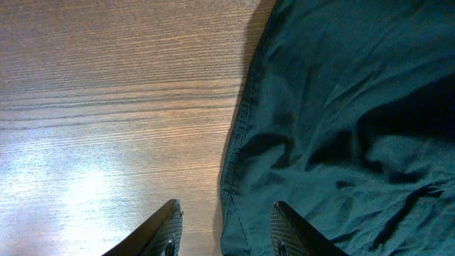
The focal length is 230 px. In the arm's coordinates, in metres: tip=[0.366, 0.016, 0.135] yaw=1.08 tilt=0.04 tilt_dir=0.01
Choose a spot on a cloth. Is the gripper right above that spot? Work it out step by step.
Cloth: pixel (342, 149)
Where the gripper would land: (223, 97)
Offset right in the image ≈ 0.115 m
Offset up in the image ≈ -0.046 m
Image right, in the arm's axes = (cos(yaw), sin(yaw)) = (cos(1.08), sin(1.08)) = (0.471, 0.882)
Image up, in the arm's axes = (-sin(yaw), cos(yaw)) = (-0.882, 0.471)
Move = offset right × image right + offset up × image up = 0.115 × (0.471, 0.882) + (-0.046) × (-0.882, 0.471) = (0.095, 0.080) m
New position = tip + move = (0.366, 0.016) + (0.095, 0.080) = (0.461, 0.096) m
Length of the move = √(0.095² + 0.080²) = 0.124 m
Lined up (within 0.02 m)? 0.124 ≥ 0.02, so no
